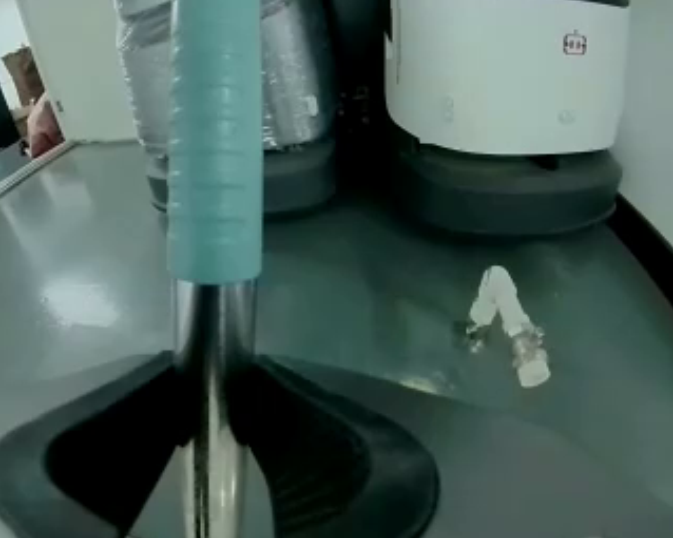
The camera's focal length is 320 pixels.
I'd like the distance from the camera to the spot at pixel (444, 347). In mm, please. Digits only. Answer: 659
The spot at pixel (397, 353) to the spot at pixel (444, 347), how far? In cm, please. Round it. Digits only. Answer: 9
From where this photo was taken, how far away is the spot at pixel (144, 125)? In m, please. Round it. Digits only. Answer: 0.76
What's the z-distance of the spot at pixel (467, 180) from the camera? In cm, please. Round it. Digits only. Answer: 73
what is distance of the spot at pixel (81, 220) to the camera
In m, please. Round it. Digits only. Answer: 0.97
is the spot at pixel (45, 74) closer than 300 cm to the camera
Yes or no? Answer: yes
